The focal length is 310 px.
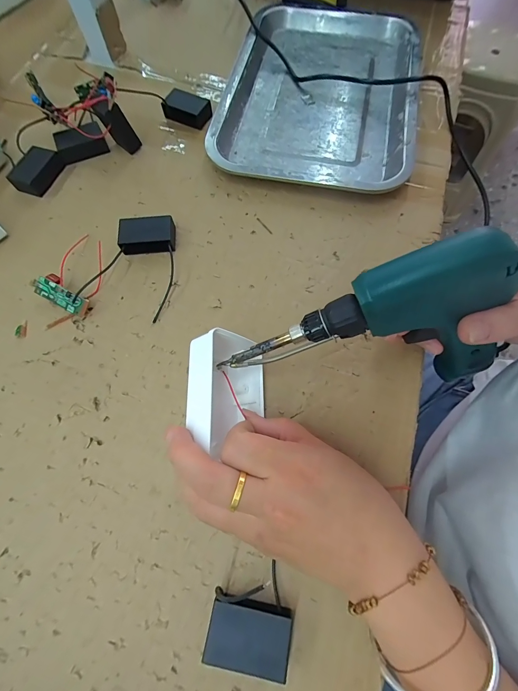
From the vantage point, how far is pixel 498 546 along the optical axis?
0.177 meters

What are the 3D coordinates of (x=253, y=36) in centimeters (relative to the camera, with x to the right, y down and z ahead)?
(-0.7, -38.6, 37.7)

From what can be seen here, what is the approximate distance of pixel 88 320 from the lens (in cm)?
27.1

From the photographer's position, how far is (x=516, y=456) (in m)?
0.193

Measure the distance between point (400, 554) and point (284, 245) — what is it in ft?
0.810

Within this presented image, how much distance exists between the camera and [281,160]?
0.328 m

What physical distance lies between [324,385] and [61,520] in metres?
0.209

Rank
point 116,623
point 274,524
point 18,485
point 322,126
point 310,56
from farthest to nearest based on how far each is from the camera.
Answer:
point 310,56 > point 322,126 > point 18,485 > point 116,623 > point 274,524

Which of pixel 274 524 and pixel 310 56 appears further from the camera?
pixel 310 56

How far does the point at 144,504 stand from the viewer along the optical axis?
0.223 meters

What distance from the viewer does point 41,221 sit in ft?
1.013

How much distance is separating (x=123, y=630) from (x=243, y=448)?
0.146m

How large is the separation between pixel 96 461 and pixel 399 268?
0.243 metres

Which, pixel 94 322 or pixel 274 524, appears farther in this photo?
pixel 94 322

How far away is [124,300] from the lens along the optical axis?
27.8cm

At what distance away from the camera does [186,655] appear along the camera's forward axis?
19.4cm

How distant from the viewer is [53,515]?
0.222 m

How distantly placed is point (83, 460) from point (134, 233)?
193mm

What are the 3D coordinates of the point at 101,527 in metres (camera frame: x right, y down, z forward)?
(-0.108, 0.124, 0.218)

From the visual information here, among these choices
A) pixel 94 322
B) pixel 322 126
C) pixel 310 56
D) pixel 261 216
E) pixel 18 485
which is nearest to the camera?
pixel 18 485

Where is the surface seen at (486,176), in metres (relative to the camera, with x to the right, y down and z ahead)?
(1.077, -0.799, 1.421)

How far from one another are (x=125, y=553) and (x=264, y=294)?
0.216 meters
